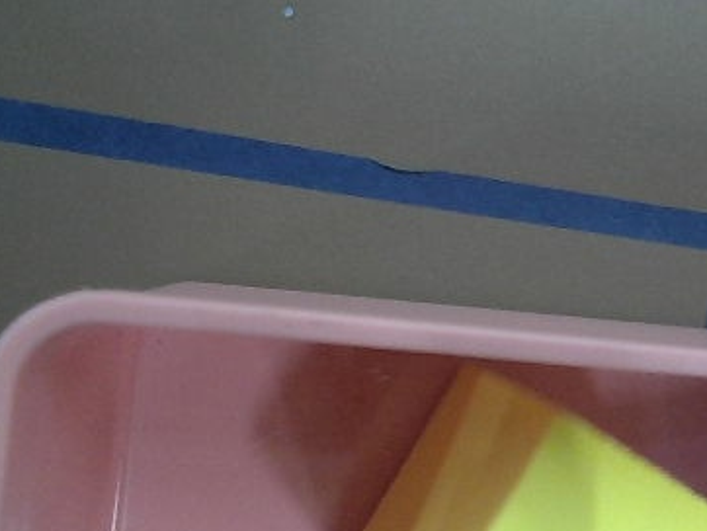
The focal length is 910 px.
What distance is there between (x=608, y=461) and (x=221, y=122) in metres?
0.120

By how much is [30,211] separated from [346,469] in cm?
9.9

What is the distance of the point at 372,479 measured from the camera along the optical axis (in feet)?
0.764

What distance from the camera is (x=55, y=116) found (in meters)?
0.218

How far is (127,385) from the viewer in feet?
0.725

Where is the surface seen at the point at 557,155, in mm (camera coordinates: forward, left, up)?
(234, -53, 29)

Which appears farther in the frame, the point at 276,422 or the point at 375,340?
the point at 276,422

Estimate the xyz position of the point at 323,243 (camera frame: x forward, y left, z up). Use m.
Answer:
(0.229, 0.007, 0.006)

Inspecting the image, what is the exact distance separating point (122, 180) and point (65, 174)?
0.042 feet

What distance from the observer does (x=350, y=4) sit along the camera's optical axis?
0.735 feet

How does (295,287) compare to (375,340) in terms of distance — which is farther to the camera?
(295,287)

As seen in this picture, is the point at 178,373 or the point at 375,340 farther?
the point at 178,373

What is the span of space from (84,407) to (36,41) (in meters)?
0.090

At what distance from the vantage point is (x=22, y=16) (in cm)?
21.5

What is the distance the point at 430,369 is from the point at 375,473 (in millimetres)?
30

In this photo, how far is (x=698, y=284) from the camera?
0.242 meters

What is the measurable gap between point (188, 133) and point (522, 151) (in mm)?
84

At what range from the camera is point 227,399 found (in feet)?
0.744

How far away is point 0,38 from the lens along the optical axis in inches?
8.48

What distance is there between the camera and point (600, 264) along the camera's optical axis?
0.781 ft

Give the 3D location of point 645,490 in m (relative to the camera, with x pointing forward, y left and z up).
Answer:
(0.172, -0.056, -0.044)
